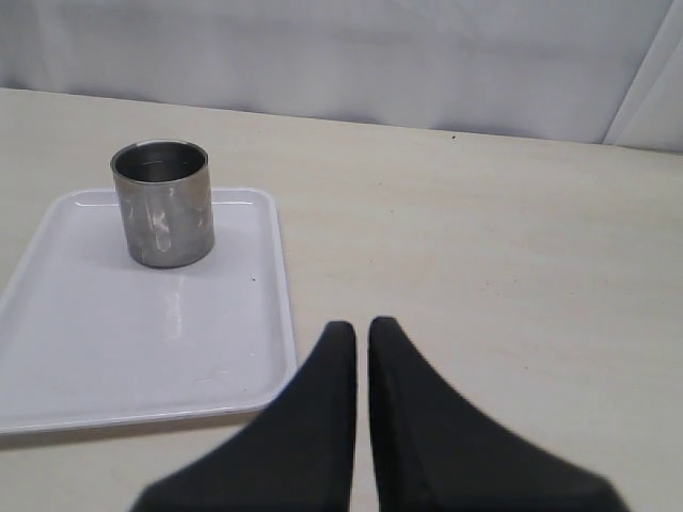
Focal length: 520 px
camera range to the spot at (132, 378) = 342 mm
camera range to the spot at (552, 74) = 672 mm
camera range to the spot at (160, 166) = 437 mm
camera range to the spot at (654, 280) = 487 mm
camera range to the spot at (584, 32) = 639 mm
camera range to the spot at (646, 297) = 465 mm
